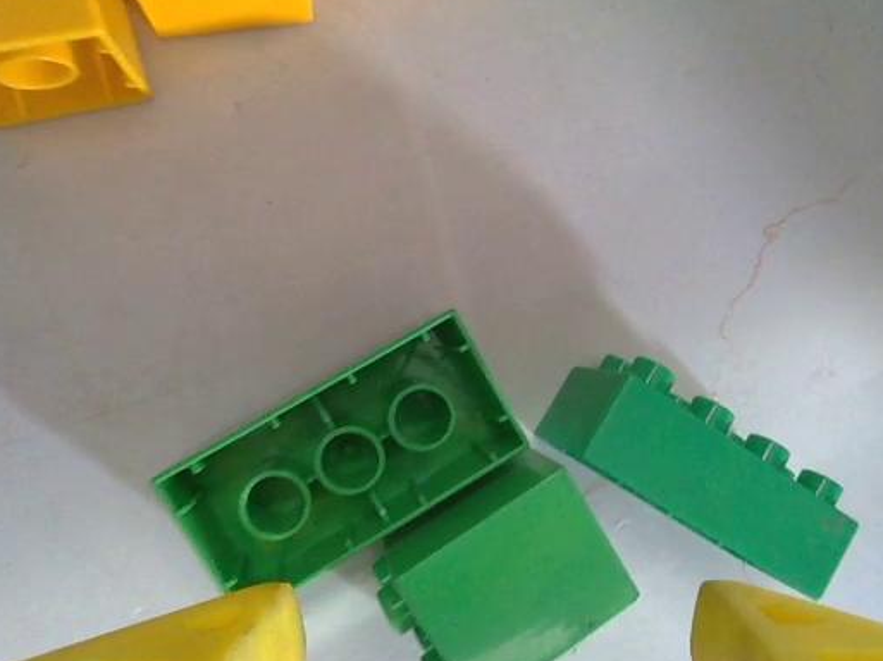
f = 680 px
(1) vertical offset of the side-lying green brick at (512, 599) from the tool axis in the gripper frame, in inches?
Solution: For the arm to point straight at the side-lying green brick at (512, 599), its up/down shift in gripper coordinates is 0.9 in down.
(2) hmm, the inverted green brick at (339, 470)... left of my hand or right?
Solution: I'm going with left.
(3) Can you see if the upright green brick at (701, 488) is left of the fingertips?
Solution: no
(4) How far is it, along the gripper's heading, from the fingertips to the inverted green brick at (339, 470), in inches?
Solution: Approx. 1.6 in.
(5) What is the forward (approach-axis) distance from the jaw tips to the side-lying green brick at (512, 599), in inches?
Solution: The side-lying green brick at (512, 599) is 1.0 in ahead.
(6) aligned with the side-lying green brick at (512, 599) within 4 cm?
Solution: yes
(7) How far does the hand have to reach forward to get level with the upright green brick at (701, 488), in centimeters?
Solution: Approx. 4.1 cm.
